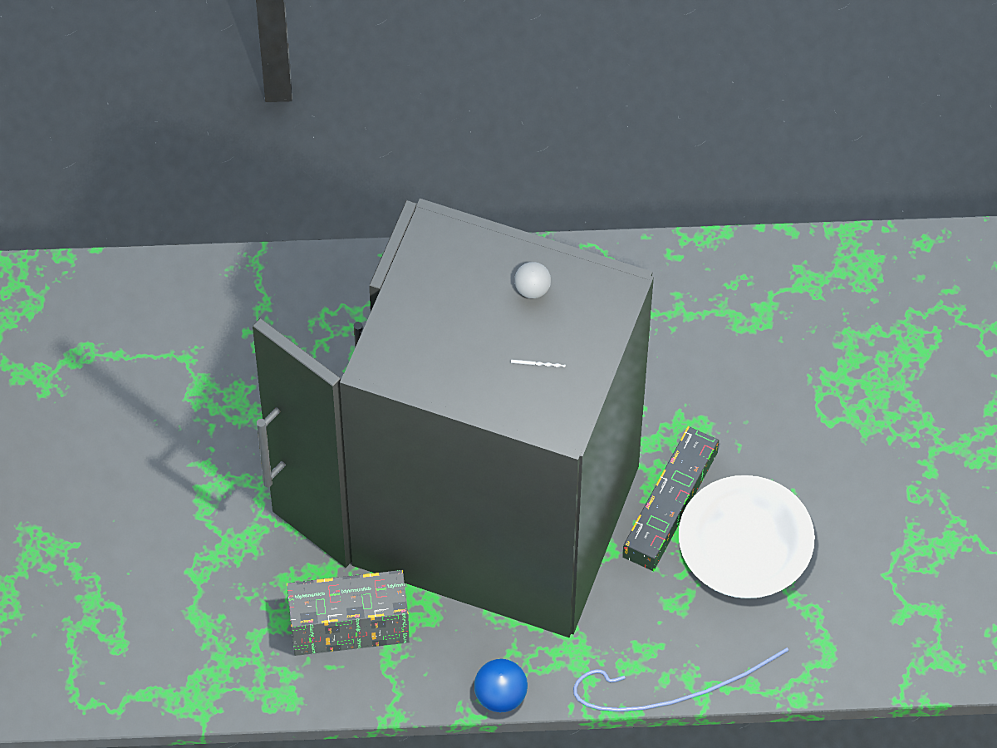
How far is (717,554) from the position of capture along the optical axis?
16.147 feet

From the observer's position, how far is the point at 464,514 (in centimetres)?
466.6

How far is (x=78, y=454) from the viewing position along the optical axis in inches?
196.51

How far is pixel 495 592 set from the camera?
4832mm

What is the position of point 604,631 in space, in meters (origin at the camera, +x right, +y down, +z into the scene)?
(0.134, 0.325, 4.875)

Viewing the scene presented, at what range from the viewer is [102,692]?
4.83 metres

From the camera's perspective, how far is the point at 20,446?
5.00 meters

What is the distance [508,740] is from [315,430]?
1.31 m

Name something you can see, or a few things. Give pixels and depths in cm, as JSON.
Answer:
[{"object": "ball", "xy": [500, 685], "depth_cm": 476.9}, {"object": "bowl", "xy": [746, 536], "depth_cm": 493.4}]

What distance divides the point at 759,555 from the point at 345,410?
2.189 feet

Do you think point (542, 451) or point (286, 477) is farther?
point (286, 477)

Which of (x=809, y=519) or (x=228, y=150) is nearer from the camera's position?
(x=809, y=519)

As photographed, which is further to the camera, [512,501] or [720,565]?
[720,565]

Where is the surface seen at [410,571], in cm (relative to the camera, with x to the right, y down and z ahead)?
(-11.1, 24.9, 486.7)

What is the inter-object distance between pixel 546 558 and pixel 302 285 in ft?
2.06

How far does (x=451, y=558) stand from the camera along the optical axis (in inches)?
188.64

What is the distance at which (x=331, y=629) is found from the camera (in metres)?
4.80

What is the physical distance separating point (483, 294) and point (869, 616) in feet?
2.37
